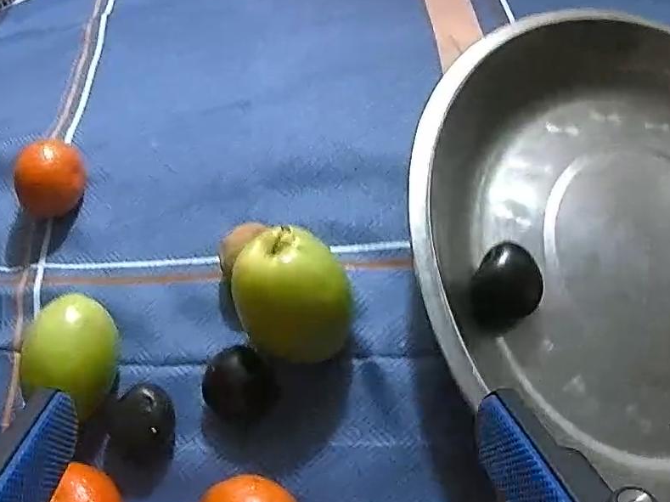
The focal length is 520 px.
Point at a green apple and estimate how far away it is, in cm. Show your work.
Position in the image: (292, 291)
Edges: (286, 225), (286, 360)
Span in the image = 360 - 225 = 135 px
Real span ≈ 4.5 cm
Distance = focal length * real span / span in the image = 520 * 4.5 / 135 = 17.3 cm
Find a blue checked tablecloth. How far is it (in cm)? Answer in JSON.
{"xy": [276, 71], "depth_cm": 25.0}
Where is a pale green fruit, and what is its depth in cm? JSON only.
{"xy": [68, 352], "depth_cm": 17.5}
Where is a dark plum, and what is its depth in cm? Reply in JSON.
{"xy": [508, 284], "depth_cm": 17.1}
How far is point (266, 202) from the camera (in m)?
0.221
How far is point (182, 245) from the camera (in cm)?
22.1
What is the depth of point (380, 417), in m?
0.177
